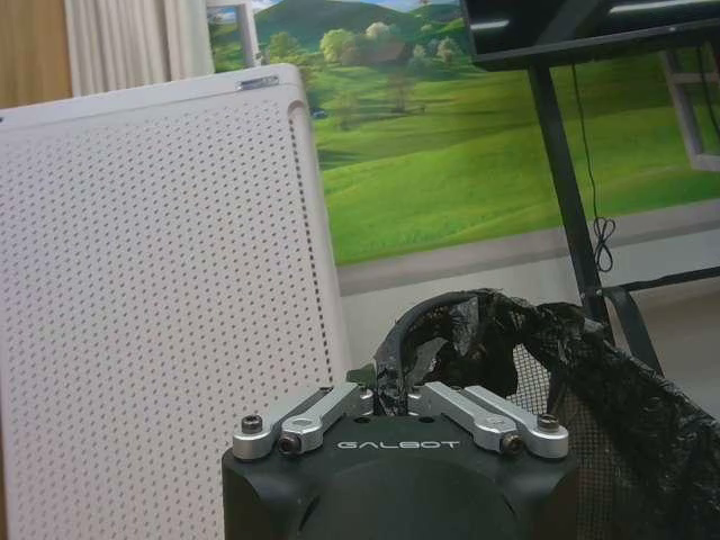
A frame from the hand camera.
For this image, determine the depth of the surface at (341, 34). [metres] 1.329
For this image, determine the depth of the surface at (91, 152). [metres] 0.746
For this image, determine the depth of the surface at (91, 390). [metres] 0.698
